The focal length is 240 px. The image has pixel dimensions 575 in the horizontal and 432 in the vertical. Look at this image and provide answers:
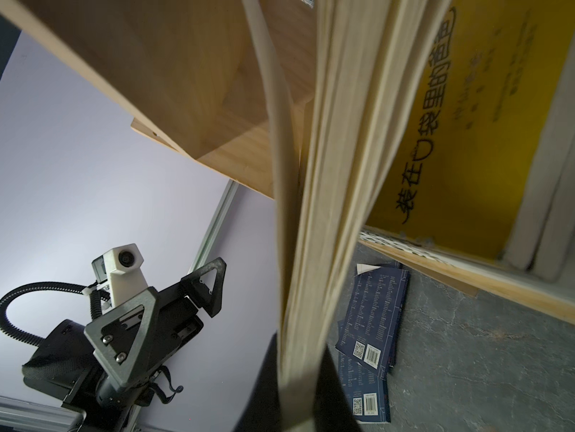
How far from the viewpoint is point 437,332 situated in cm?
38.3

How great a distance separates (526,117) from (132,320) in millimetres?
309

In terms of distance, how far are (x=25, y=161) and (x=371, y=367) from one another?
85.6cm

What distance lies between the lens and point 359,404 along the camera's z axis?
46.0 centimetres

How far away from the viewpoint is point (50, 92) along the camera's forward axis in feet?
1.870

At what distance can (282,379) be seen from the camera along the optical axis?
0.064m

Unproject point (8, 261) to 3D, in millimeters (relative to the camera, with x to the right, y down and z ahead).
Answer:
(-645, 98, 584)

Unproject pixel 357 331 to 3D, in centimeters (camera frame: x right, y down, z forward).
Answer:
(14.6, 22.3, 50.8)

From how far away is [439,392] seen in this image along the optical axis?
0.348 m

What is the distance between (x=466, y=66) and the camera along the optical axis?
0.363 feet

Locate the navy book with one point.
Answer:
(319,187)

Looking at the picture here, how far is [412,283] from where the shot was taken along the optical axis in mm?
462

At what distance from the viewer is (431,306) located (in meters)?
0.409

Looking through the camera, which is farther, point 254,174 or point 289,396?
point 254,174

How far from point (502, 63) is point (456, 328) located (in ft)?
1.242

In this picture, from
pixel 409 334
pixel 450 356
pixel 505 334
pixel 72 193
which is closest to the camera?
pixel 505 334

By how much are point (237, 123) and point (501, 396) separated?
42.4 cm

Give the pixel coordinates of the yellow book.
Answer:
(469, 149)

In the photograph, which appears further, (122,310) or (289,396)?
(122,310)
